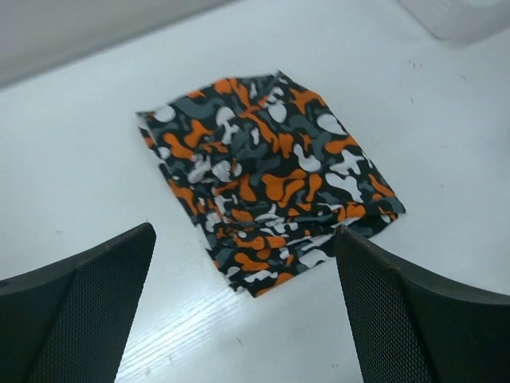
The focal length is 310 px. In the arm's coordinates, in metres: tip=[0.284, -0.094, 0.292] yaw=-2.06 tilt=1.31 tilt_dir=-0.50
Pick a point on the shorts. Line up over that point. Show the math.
Shorts: at (267, 176)
Going straight down, the gripper lands at: (243, 297)
Gap right in the picture ≈ 0.031 m
Gap up in the picture ≈ 0.161 m
Picture right, in the arm's axes = (cos(yaw), sin(yaw)) = (cos(-2.06), sin(-2.06)) = (-0.470, -0.883)
Picture up, in the arm's axes = (-sin(yaw), cos(yaw)) = (0.883, -0.470)
Move = gap right · picture right + gap up · picture up = 0.031 · (-0.470, -0.883) + 0.161 · (0.883, -0.470) = (0.128, -0.103) m
Target = tip + move = (0.284, -0.094) + (0.128, -0.103) = (0.412, -0.197) m
Length of the move = √(0.128² + (-0.103)²) = 0.164 m
Lined up to begin with (within 0.02 m)? 0.164 ≥ 0.02, so no
